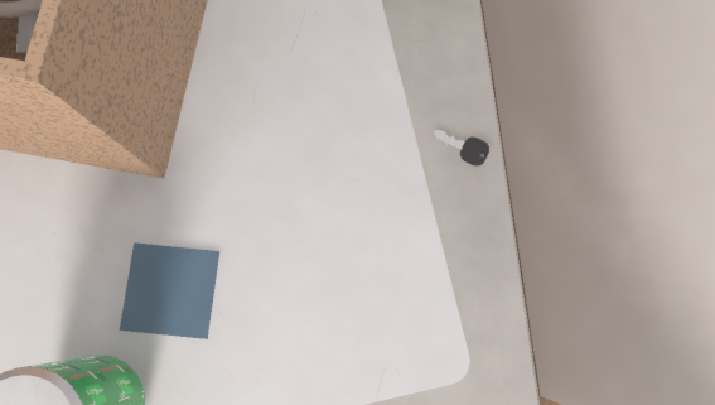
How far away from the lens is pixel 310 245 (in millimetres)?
509

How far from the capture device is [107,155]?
0.46 m

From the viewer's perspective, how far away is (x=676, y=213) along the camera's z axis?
28.10 inches

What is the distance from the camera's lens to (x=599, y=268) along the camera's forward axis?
3.086 ft

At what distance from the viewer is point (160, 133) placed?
1.590 ft

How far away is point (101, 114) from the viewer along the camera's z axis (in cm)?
37.4

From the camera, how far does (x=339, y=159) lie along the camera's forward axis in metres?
0.52

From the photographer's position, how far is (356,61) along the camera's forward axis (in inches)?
20.97
